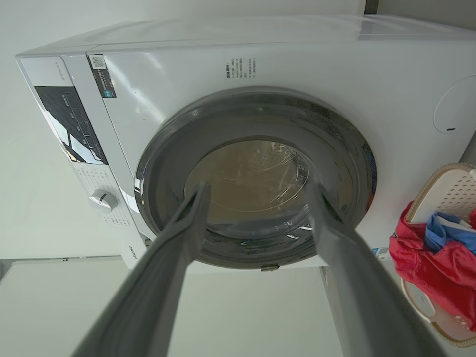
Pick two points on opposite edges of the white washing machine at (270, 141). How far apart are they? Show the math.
Real size ≈ 82.4 cm
Opposite edges: (64, 151), (472, 133)
Apparent size = √((472 − 64)² + (151 − 133)²) = 408 px
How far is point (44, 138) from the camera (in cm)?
106.5
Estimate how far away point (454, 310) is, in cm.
43.9
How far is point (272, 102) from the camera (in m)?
0.37
